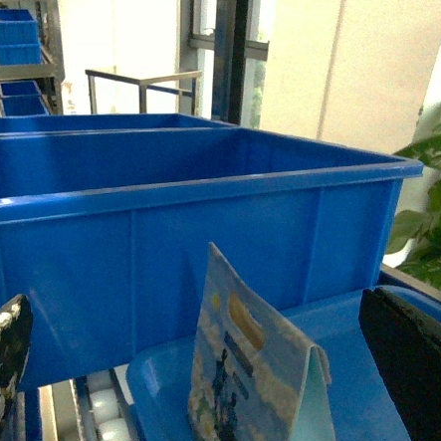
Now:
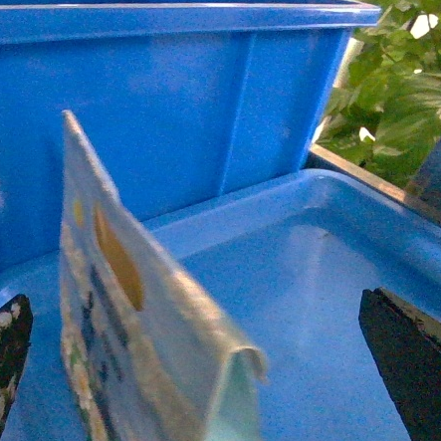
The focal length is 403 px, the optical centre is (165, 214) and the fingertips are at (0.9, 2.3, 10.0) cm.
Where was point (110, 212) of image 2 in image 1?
[242, 295]
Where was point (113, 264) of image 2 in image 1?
[242, 327]
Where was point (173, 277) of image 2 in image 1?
[282, 320]
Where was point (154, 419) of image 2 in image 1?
[271, 410]
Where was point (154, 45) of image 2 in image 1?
[254, 199]
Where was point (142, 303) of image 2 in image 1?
[263, 343]
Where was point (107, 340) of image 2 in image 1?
[236, 377]
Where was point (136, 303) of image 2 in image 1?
[258, 345]
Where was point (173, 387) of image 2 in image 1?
[282, 384]
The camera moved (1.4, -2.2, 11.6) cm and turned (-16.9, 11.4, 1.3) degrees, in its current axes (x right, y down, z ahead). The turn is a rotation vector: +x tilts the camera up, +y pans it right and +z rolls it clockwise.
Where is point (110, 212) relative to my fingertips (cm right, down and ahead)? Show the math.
Same point in image 1: (242, 295)
Lens distortion: small
Without the rotation = (242, 295) rotated by (16.9, -11.4, -1.3) degrees = (160, 173)
Parallax in x = 160 - 110 = 50 px
Pixels from centre = 160 - 165 = -5 px
Depth = (focal length * move right - pixels from centre * move ahead) / parallax = (403 * 1.4 - (-5) * 11.6) / 50 = (564.2 - (-58)) / 50 = 622.2 / 50 = 12.4 cm
Right of the camera = (x - centre x) * depth / focal length = (110 - 165) * 12.4 / 403 = -1.7 cm
Down from the camera = (y - centre y) * depth / focal length = (212 - 214) * 12.4 / 403 = -0.1 cm
Offset = (right, down, depth) - fingertips = (-1.7, -0.1, 12.4) - (0.9, 2.3, 10.0) = (-2.6, -2.4, 2.4) cm
If I closed now, would that point be between the fingertips? no
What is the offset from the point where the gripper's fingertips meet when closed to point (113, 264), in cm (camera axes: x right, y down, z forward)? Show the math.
Same point in image 1: (242, 327)
Lens distortion: small
Without the rotation = (242, 327) rotated by (16.9, -11.4, -1.3) degrees = (160, 203)
Parallax in y = 203 - 264 = -61 px
Pixels from centre = 203 - 214 = -11 px
Depth = (focal length * move down - pixels from centre * move ahead) / parallax = (403 * (-2.2) - (-11) * 11.6) / (-61) = (-886.6 - (-127.6)) / (-61) = -759 / (-61) = 12.4 cm
Right of the camera = (x - centre x) * depth / focal length = (113 - 165) * 12.4 / 403 = -1.6 cm
Down from the camera = (y - centre y) * depth / focal length = (264 - 214) * 12.4 / 403 = 1.5 cm
Offset = (right, down, depth) - fingertips = (-1.6, 1.5, 12.4) - (0.9, 2.3, 10.0) = (-2.5, -0.8, 2.4) cm
If I closed now, would that point be between the fingertips? no
